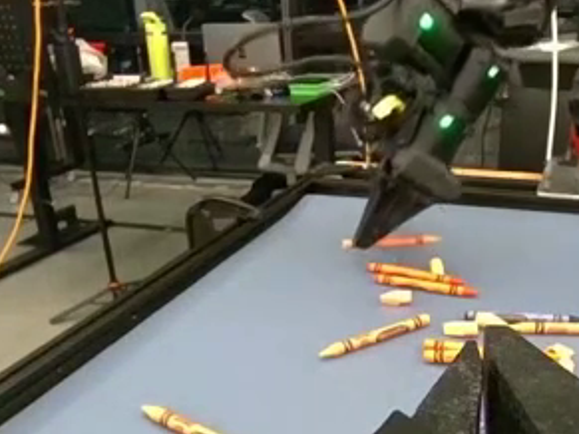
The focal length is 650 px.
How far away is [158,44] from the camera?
258.7 cm

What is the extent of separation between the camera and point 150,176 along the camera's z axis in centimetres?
409.0

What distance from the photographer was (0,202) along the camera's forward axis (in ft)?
12.693

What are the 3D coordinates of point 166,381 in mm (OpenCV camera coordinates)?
(-79, 109, 442)

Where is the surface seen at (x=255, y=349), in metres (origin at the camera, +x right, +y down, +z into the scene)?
(-0.023, 0.095, 0.471)

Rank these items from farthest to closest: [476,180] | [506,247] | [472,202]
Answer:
1. [476,180]
2. [472,202]
3. [506,247]

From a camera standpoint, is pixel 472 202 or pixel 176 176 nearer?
pixel 472 202

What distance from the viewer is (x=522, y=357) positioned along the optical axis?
0.284ft

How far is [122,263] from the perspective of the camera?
9.517 feet

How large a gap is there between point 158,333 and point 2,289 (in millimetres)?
2441

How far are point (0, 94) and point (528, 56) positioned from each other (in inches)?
75.88

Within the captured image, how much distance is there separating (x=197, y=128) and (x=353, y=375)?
3.609m

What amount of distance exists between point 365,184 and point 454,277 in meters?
0.278

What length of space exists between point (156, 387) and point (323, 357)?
0.111m

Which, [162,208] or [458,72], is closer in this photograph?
[458,72]

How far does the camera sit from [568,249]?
600 mm

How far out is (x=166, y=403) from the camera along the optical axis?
41.9cm

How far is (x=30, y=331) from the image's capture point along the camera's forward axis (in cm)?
233.6

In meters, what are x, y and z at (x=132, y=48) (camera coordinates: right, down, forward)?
(-0.626, -0.687, 2.830)

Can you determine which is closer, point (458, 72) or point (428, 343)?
point (428, 343)

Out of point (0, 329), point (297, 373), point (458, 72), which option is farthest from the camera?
point (0, 329)

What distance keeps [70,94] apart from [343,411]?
217.2 cm

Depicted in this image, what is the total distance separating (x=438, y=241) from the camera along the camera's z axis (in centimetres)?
64.0
